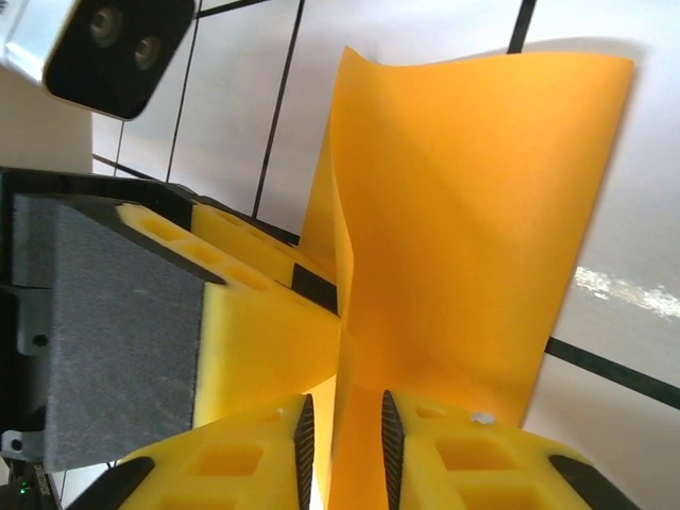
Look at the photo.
**Could you estimate how far the spot at (102, 357) is from the camera?**
8.6 cm.

**Could you estimate how far the spot at (471, 345) is from the camera?**
11.1 cm.

**Could you estimate how far the spot at (442, 290) is from the camera?**
11.8 cm.

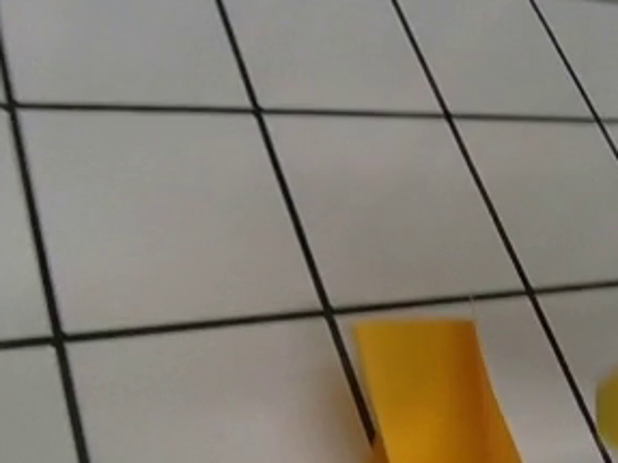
**Could you estimate how far the spot at (119, 418) is from the camera?**
26.9 cm.

**Could you estimate how far the spot at (63, 145) is from the camera?**
32.6 cm.

**Could you estimate how far the spot at (464, 74) is from the camera?**
44.3 cm.

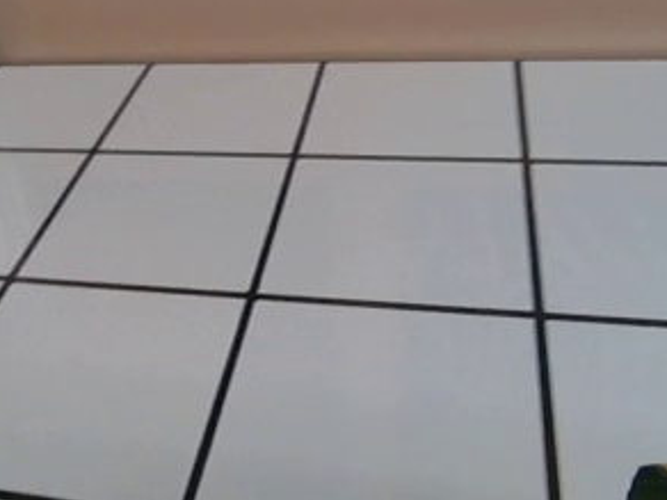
**Could you estimate how far the spot at (1, 359) is from the camera?**
31.3 cm.

**Could you estimate how far the spot at (323, 288) is from the camera?**
34.0 cm.

**Could you estimate how far the spot at (113, 81) is from the camera?**
49.1 cm.

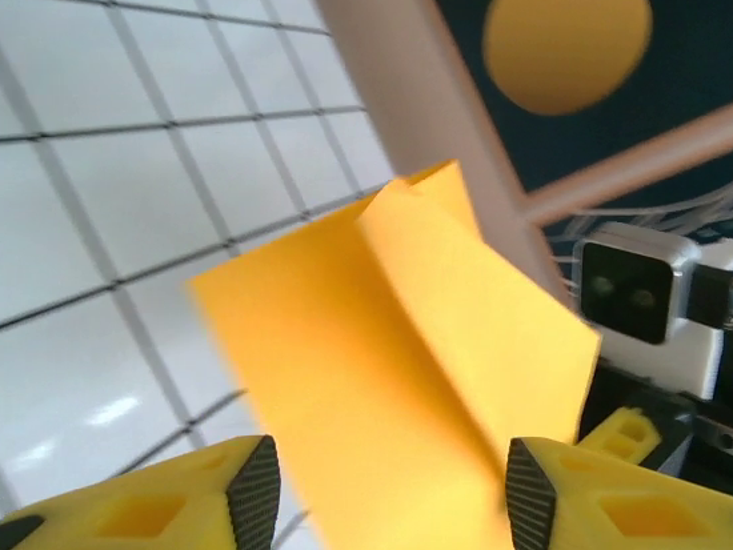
**Could you estimate how far the spot at (611, 204) is from the camera?**
62.3 cm.

**Could you estimate how far the spot at (317, 97) is from the camera?**
57.4 cm.

**Could you estimate how far the spot at (673, 457) is from the camera?**
18.4 cm.

